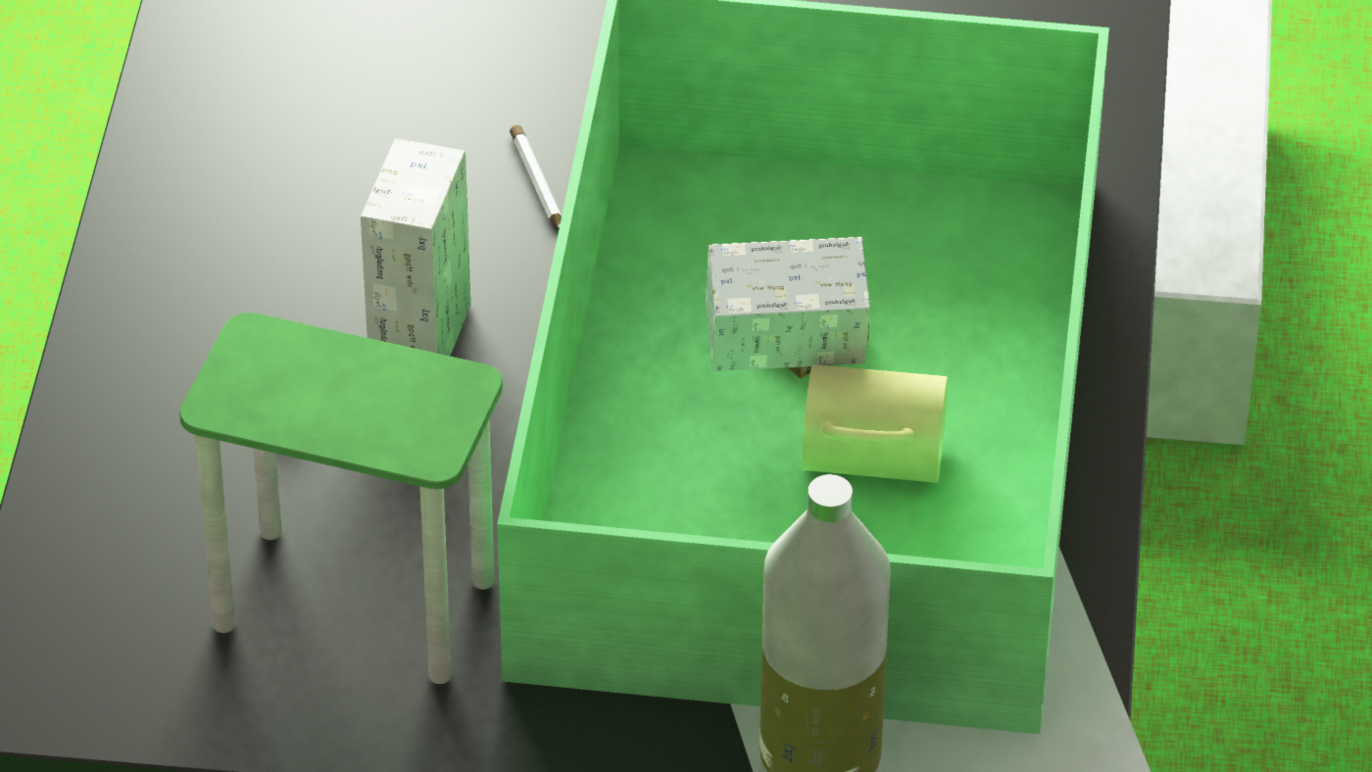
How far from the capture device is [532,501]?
374.2cm

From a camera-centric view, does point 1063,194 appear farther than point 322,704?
Yes

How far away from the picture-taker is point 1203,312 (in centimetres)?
505.8

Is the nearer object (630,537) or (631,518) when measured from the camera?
(630,537)

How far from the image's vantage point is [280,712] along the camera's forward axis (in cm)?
369.7

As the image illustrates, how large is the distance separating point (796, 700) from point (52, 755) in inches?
22.11

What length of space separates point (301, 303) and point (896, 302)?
0.475 m

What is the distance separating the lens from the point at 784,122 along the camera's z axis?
4.091m

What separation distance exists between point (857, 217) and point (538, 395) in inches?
18.04

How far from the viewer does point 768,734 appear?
3576 mm

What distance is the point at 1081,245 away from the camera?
380.8 cm

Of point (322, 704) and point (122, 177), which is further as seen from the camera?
point (122, 177)

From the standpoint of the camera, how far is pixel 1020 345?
3969mm

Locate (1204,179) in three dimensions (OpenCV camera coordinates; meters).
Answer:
(0.535, -0.213, 5.167)

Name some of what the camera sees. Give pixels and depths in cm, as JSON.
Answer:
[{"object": "pencil", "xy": [536, 174], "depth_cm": 409.6}]

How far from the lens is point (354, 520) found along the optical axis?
12.580 feet

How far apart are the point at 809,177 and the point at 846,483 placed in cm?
71.3

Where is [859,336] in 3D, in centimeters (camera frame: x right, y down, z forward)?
(13.3, -3.8, 383.0)
